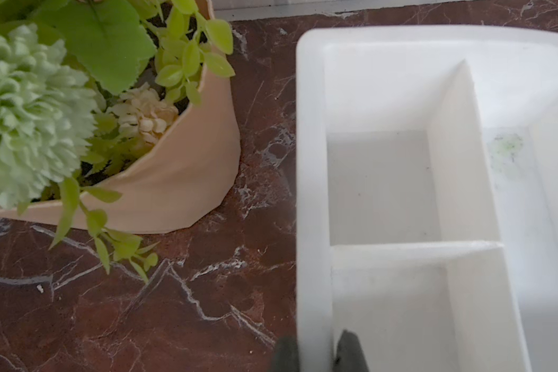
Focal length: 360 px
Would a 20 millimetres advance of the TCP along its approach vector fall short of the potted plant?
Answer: Yes
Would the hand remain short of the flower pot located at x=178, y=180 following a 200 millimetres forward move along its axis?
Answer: No
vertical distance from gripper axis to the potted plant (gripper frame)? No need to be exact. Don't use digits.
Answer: Up by sixty-five millimetres
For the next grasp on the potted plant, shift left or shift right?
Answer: Left
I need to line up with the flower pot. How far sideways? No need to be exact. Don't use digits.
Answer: Left by ninety-seven millimetres
